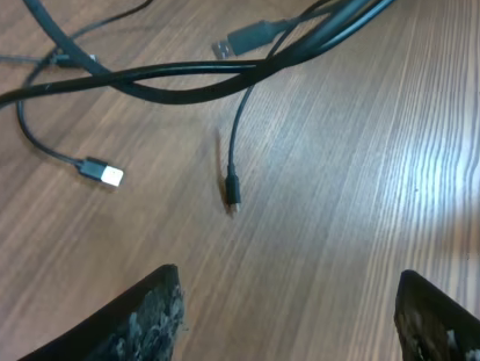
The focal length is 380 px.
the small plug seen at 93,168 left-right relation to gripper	left
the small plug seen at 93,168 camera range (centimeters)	28.5
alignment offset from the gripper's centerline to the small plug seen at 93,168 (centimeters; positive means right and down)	(-15.3, 6.4)
